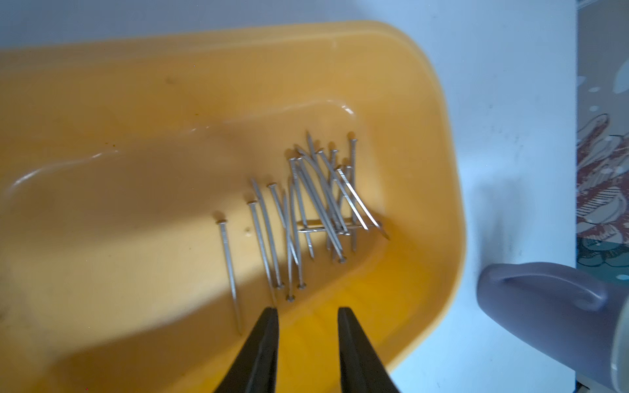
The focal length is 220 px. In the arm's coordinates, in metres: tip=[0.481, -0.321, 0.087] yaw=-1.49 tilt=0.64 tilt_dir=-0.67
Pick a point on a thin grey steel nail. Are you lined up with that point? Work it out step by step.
Thin grey steel nail: pixel (252, 203)
Where the gripper would land, going straight down: (269, 269)
Error right in the image ≈ -0.012 m
Error up in the image ≈ 0.043 m
Image right, in the arm's axes = (cos(yaw), sin(yaw)) = (cos(-1.49), sin(-1.49)) = (0.081, -0.997)
Image up, in the arm's axes = (-sin(yaw), cos(yaw)) = (0.997, 0.081)
Move = error right × image right + error up × image up = -0.012 × (0.081, -0.997) + 0.043 × (0.997, 0.081) = (0.042, 0.015) m
New position = tip + move = (0.481, -0.321) + (0.042, 0.015) = (0.523, -0.306) m
Length of the move = √(0.042² + 0.015²) = 0.045 m
Lined up (within 0.02 m)? 0.045 ≥ 0.02, so no
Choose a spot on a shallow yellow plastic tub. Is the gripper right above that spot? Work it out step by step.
Shallow yellow plastic tub: pixel (142, 127)
Where the gripper would land, going straight down: (269, 269)
Error right in the image ≈ -0.068 m
Error up in the image ≈ 0.081 m
Image right, in the arm's axes = (cos(yaw), sin(yaw)) = (cos(-1.49), sin(-1.49)) = (0.081, -0.997)
Image up, in the arm's axes = (-sin(yaw), cos(yaw)) = (0.997, 0.081)
Move = error right × image right + error up × image up = -0.068 × (0.081, -0.997) + 0.081 × (0.997, 0.081) = (0.075, 0.074) m
New position = tip + move = (0.481, -0.321) + (0.075, 0.074) = (0.556, -0.247) m
Length of the move = √(0.075² + 0.074²) = 0.105 m
Lined up (within 0.02 m)? 0.105 ≥ 0.02, so no
